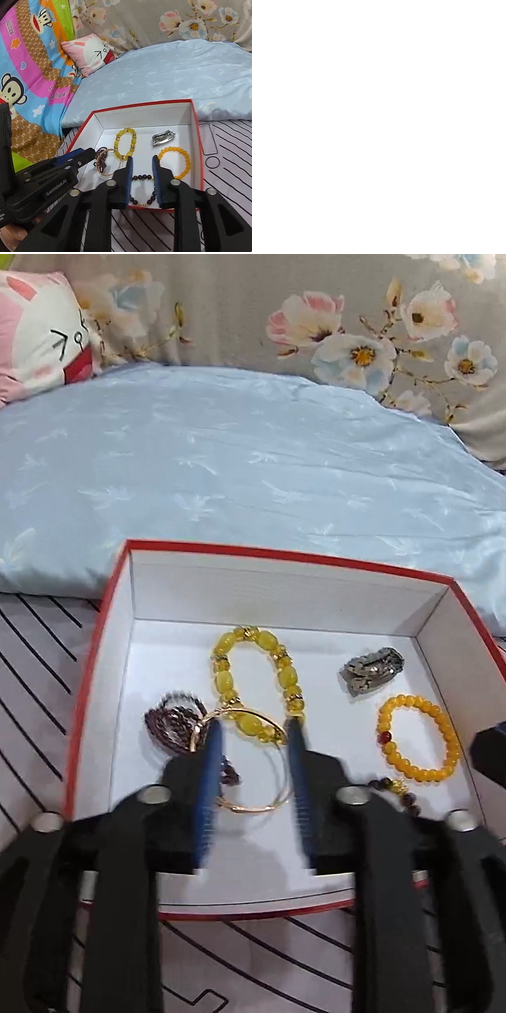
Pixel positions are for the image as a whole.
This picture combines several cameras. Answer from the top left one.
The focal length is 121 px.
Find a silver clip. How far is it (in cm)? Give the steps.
Position in the image: (162, 138)
Endpoints: (152, 141), (175, 134)
Size in the image = √((175 - 152)² + (141 - 134)²) = 24 px
Actual size ≈ 4.6 cm
Distance = focal length · actual size / size in the image = 121 · 4.6 / 24 = 23.2 cm
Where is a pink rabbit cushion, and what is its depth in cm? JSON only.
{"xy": [93, 50], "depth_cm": 66.0}
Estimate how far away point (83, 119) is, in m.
0.322
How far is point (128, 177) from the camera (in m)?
0.087
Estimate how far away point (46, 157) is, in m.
0.338
